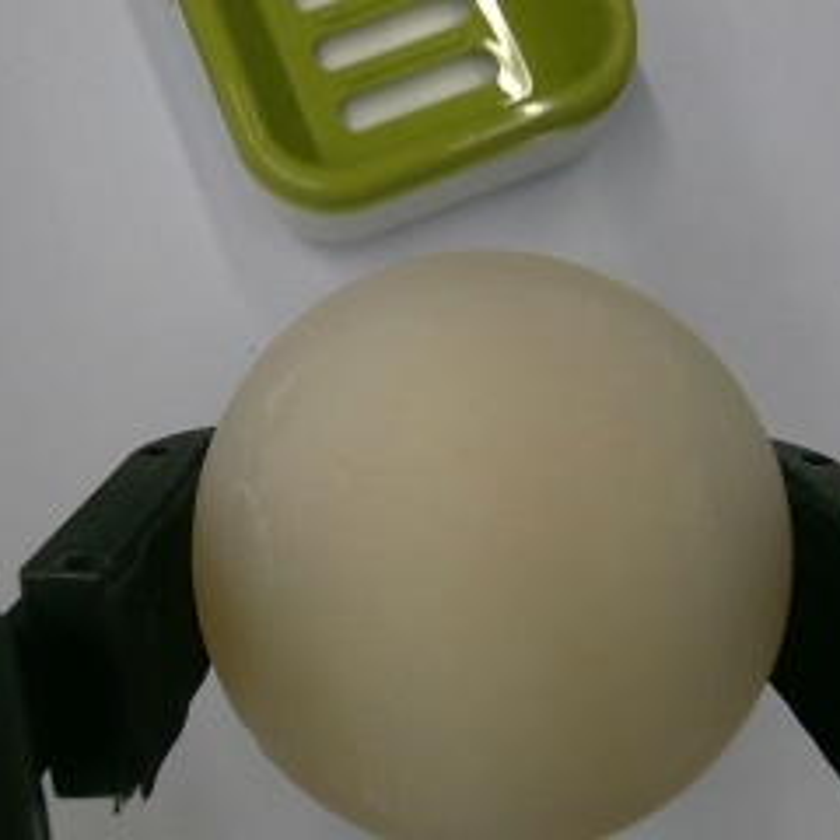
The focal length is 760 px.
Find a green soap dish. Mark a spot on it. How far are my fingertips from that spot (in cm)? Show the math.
Where the fingertips would meet: at (458, 463), depth ≈ 11.2 cm
Green soap dish: at (400, 103), depth ≈ 18.9 cm
Forward = object depth - fingertip depth = 18.9 - 11.2 = 7.7 cm
Right of the fingertips ≈ -0.8 cm
Down from the fingertips ≈ -8.5 cm
Straight-line distance = √(forward² + right² + down²) = √(7.7² + (-0.8)² + (-8.5)²) = 11.5 cm
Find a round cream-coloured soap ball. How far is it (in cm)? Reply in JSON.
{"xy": [495, 523], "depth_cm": 7.1}
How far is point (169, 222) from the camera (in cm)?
19.7
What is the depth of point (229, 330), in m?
0.19
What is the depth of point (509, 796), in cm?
7.2
